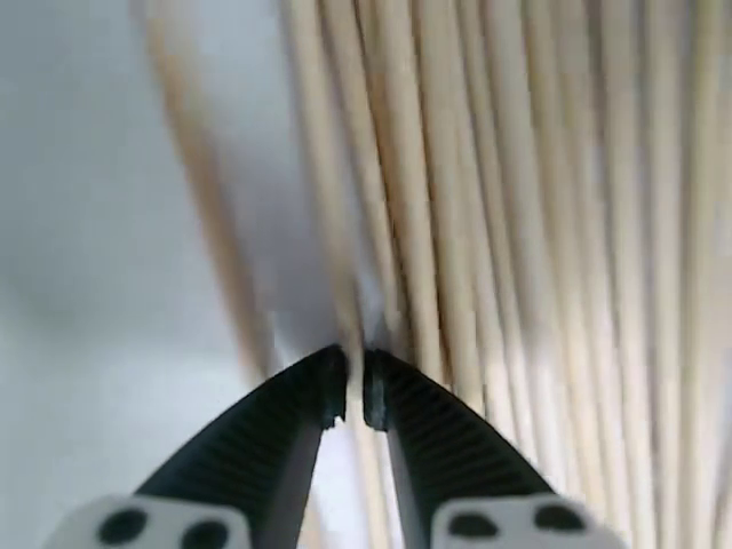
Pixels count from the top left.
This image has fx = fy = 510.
Question: Which of the chopsticks located at x=480, y=217 or pixel x=257, y=434 is the shorter distance from the camera?
Answer: Pixel x=257, y=434 is nearer.

Question: Which of pixel x=553, y=100 or pixel x=635, y=430 is the shorter distance from the camera?
Answer: Pixel x=553, y=100 is nearer.

Question: Which of pixel x=183, y=427 or pixel x=63, y=168 is the shorter distance from the camera?
Answer: Pixel x=63, y=168 is nearer.

